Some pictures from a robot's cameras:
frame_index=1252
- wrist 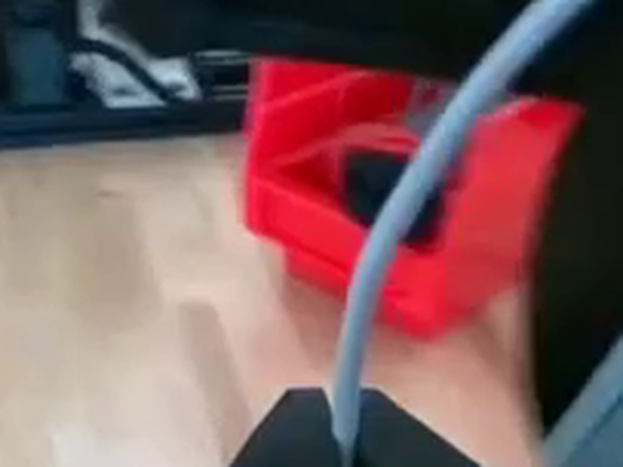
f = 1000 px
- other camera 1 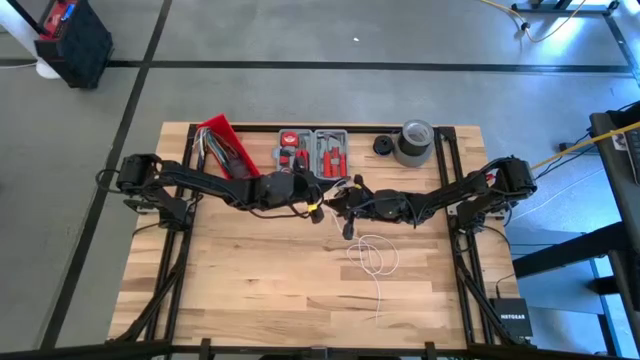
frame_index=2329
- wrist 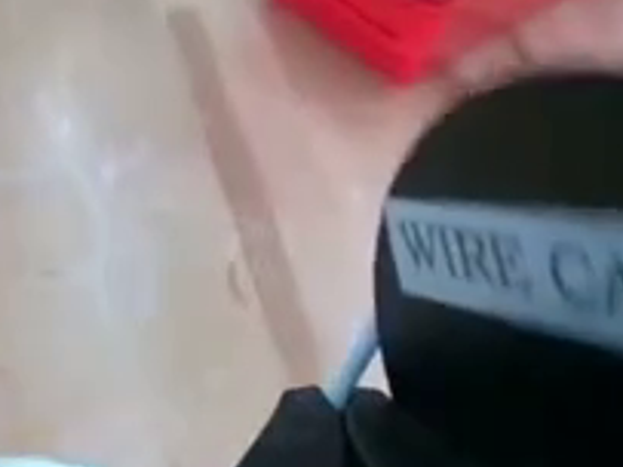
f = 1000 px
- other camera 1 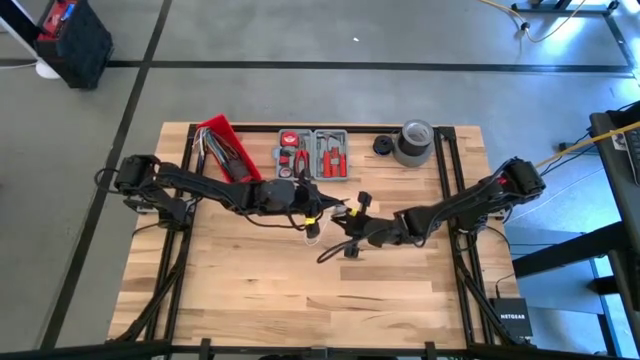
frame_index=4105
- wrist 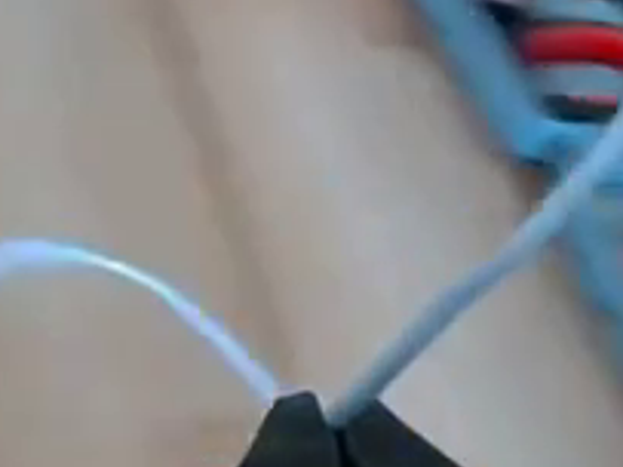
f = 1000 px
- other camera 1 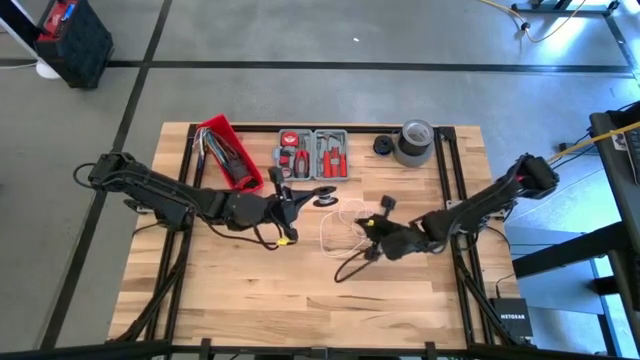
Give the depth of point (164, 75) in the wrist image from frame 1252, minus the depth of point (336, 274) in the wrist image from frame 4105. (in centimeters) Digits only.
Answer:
25.1
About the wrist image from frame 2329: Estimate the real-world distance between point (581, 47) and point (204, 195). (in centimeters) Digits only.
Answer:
22.8
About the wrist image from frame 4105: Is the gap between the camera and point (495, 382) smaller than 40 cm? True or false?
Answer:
true
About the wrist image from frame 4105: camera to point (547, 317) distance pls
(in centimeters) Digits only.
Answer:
31.5
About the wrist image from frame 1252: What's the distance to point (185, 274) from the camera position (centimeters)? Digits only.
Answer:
42.5
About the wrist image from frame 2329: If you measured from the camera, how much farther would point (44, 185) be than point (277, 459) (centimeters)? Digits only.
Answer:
23.3
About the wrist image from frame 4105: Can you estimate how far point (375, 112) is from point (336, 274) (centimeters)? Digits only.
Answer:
7.7
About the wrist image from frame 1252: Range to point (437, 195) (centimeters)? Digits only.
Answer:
35.6
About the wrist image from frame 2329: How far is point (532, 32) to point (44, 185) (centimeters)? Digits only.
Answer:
25.8
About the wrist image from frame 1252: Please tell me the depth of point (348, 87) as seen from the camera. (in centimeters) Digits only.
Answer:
42.4
